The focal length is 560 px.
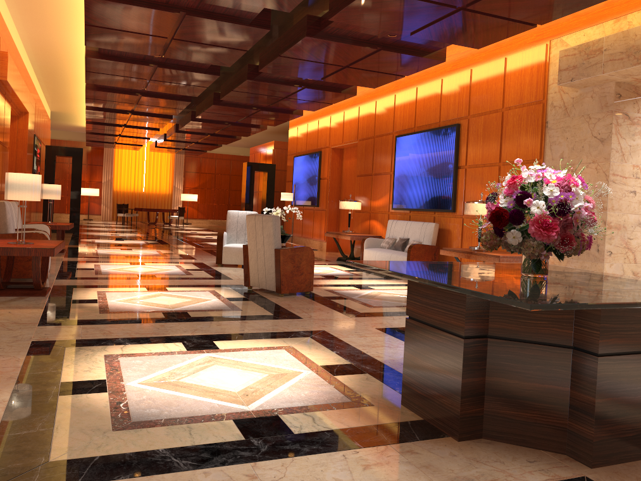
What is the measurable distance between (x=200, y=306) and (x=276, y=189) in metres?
15.1

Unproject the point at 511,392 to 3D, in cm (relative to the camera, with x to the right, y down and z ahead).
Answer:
(90, 71, 266)

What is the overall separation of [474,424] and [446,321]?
0.49m

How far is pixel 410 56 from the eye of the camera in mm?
7788

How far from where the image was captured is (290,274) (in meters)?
6.68

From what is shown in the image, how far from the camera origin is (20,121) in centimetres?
1135

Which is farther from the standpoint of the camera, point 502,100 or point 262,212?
point 262,212

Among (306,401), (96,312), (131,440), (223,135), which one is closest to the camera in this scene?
(131,440)

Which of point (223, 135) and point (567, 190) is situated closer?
point (567, 190)

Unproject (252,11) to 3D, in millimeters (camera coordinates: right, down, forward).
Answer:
(-806, -2731, 6574)

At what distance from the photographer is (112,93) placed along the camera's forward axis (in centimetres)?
1169

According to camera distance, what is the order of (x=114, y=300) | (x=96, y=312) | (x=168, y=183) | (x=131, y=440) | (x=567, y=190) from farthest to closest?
(x=168, y=183) → (x=114, y=300) → (x=96, y=312) → (x=567, y=190) → (x=131, y=440)

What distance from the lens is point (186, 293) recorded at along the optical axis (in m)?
6.53

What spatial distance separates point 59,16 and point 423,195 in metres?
7.11

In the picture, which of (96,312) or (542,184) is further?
(96,312)

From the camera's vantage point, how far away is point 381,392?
132 inches

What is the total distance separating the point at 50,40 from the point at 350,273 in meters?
7.67

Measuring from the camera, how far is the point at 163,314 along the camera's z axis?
5.26 metres

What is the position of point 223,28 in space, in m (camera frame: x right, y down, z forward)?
(-1.23, -2.68, 6.97)

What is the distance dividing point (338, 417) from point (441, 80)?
7.95m

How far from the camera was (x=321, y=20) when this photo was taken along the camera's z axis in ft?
23.5

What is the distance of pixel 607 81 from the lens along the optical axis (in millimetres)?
6516

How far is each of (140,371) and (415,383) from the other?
169 cm
